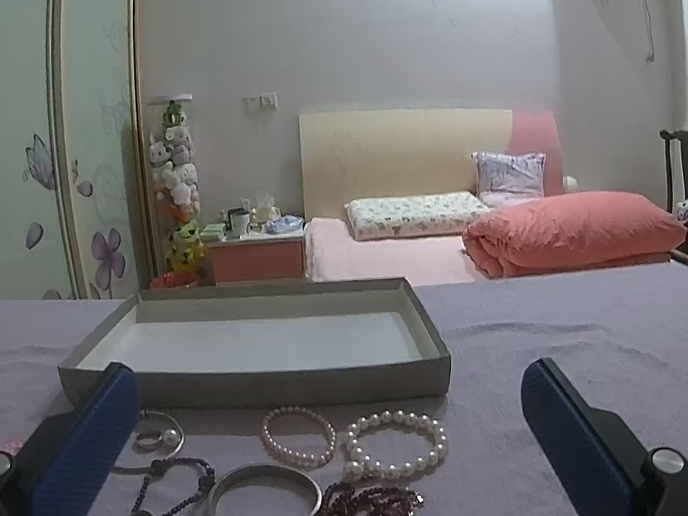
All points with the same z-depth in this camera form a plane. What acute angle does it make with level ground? Approx. 74°.
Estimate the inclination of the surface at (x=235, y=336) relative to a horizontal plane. Approx. 2°.
